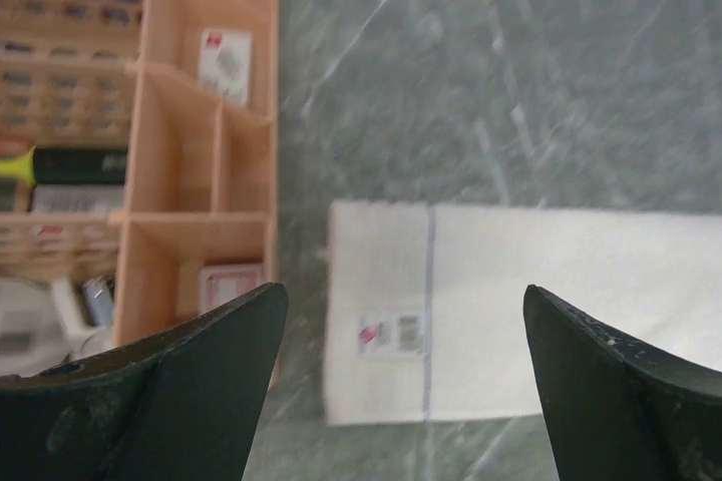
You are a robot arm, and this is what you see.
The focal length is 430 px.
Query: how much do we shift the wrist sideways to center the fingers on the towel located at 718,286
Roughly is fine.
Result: right: 27 cm
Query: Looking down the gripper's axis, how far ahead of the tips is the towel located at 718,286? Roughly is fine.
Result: 13 cm
